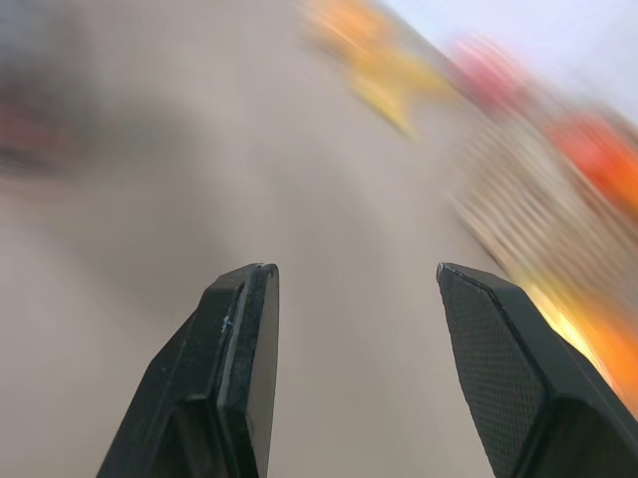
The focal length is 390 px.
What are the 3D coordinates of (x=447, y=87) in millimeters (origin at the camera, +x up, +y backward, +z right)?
(226, -575, 188)

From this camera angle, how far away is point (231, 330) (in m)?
0.07

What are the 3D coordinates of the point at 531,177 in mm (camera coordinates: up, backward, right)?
(49, -310, 170)

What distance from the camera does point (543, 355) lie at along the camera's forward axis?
0.200 feet

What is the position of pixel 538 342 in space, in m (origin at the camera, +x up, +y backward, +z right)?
(-0.017, -0.063, 0.036)

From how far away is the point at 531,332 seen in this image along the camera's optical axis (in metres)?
0.07

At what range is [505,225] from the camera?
325mm

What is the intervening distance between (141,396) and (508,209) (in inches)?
12.60

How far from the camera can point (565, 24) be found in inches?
19.20

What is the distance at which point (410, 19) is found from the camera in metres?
0.64

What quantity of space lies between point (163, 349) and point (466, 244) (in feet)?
1.06

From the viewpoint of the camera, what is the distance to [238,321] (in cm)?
6.8

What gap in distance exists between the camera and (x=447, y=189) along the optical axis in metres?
0.36

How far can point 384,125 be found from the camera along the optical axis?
432 millimetres

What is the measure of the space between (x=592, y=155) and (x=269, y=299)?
13.99 inches
